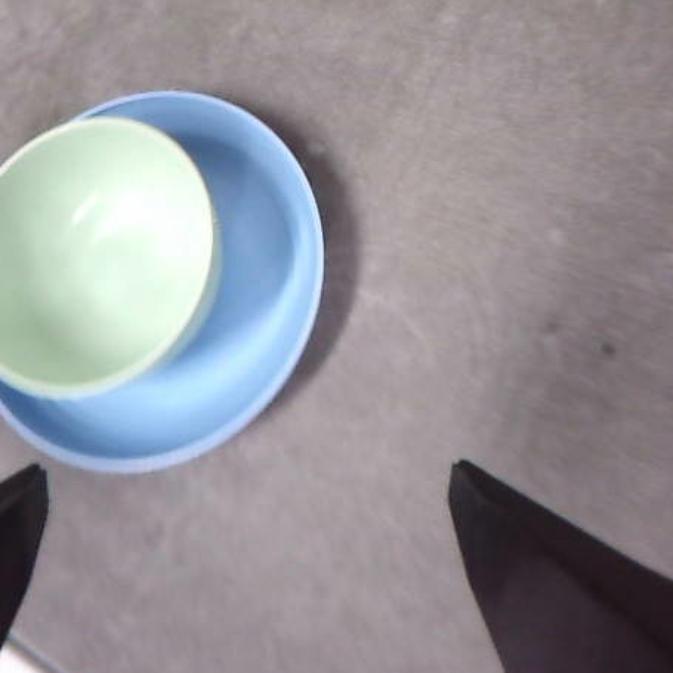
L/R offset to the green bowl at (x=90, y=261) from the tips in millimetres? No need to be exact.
Left: 86 millimeters
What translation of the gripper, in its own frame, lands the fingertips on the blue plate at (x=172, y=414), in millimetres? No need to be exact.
Left: 39 millimeters, down: 90 millimeters, forward: 190 millimeters
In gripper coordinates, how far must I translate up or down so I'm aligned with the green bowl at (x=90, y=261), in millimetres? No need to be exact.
Down: 26 millimeters
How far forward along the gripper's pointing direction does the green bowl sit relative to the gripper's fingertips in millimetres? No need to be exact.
Around 244 millimeters
